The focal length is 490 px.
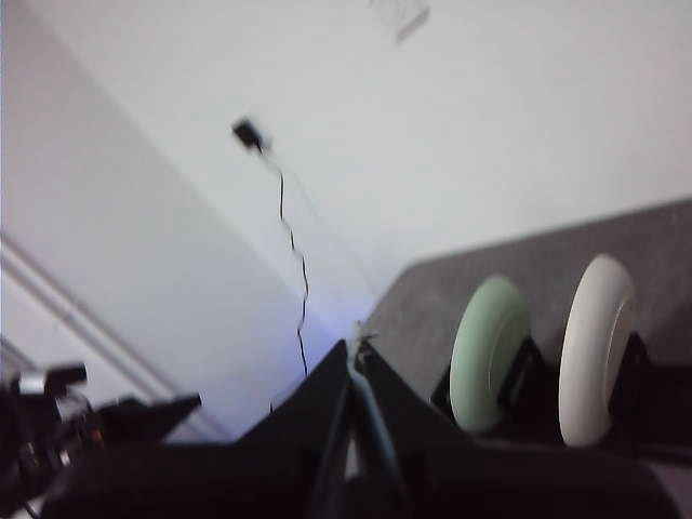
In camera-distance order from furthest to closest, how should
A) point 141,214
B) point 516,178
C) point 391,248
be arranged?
point 141,214 → point 391,248 → point 516,178

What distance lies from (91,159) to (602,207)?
1312 mm

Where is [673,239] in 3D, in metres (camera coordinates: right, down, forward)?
(0.449, -0.026, 0.691)

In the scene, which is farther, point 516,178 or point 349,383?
point 516,178

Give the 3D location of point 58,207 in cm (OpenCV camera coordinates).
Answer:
(-83.0, -14.3, 137.6)

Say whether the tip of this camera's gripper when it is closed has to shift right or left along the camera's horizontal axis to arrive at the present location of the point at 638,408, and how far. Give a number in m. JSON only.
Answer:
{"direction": "right", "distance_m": 0.302}

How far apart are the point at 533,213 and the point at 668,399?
469 millimetres

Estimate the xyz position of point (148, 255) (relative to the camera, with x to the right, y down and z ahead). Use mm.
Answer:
(-616, -7, 1464)

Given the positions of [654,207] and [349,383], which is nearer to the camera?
[349,383]

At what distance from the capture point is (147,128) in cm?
142.8

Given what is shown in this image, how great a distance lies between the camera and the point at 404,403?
0.094 m

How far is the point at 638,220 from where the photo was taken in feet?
2.542

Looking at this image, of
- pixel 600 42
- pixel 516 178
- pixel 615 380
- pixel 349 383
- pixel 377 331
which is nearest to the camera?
pixel 349 383

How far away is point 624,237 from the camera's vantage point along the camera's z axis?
766mm

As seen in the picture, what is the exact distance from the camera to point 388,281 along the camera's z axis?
1286 mm

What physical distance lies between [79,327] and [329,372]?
60.62 inches

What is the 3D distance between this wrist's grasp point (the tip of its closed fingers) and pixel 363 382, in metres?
0.029

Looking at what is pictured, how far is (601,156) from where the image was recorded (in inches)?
30.33

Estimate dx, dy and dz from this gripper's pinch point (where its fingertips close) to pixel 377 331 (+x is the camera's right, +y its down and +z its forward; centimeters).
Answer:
(5.1, 13.5, 92.8)

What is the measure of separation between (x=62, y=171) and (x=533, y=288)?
1282 mm

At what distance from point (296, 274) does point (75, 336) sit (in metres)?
0.658

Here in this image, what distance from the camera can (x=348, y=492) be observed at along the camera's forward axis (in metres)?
0.097

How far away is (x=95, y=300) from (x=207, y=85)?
714 millimetres

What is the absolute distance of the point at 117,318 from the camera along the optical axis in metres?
1.448

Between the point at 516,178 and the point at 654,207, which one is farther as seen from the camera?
the point at 516,178

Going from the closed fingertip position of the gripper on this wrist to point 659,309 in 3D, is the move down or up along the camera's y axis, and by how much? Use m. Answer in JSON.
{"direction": "down", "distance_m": 0.040}

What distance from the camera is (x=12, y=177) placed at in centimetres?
133.5
